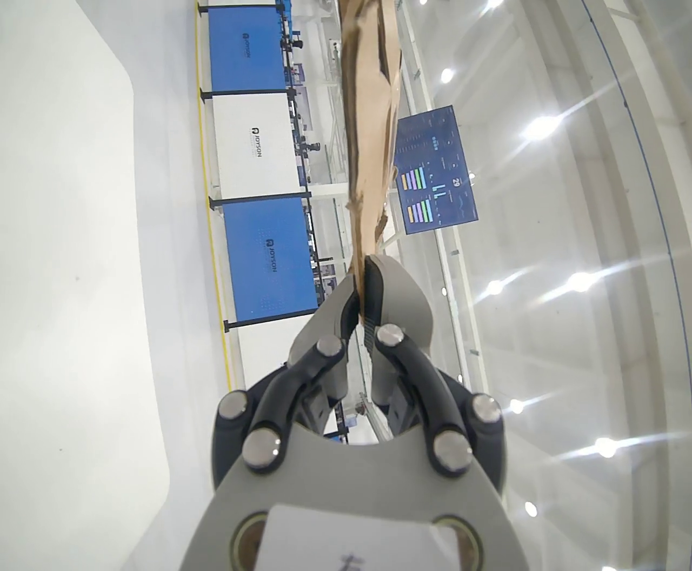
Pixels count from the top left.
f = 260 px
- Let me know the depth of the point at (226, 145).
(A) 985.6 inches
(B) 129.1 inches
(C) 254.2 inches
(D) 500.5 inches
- B
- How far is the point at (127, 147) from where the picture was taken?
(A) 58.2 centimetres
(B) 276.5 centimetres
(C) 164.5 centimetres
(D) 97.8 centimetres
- A
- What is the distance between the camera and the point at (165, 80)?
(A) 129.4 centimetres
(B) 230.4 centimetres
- B
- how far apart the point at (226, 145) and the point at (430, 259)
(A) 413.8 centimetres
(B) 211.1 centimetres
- A
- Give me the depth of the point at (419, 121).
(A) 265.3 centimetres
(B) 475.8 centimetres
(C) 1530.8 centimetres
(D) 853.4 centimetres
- B
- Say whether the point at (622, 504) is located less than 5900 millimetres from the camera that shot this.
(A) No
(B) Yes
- B
